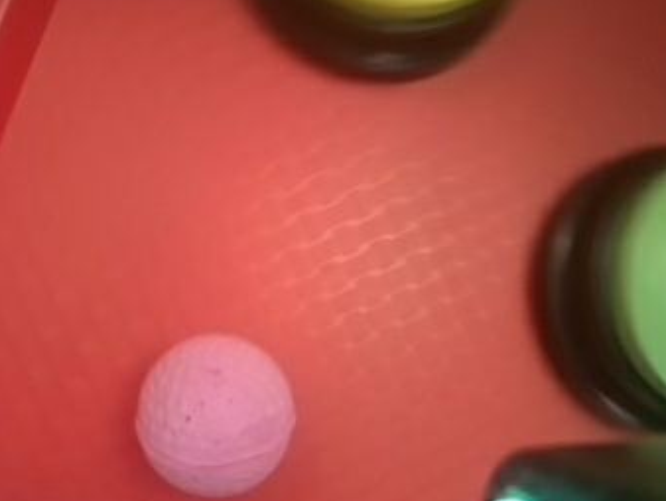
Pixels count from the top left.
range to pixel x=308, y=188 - 8 inches
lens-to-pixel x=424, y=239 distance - 8 inches
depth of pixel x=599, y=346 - 8 inches
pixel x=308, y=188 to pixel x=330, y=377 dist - 2 inches
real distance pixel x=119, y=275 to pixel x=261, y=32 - 3 inches
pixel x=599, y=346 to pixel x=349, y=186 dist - 4 inches
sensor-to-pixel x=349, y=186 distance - 8 inches
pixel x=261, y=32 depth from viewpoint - 8 inches
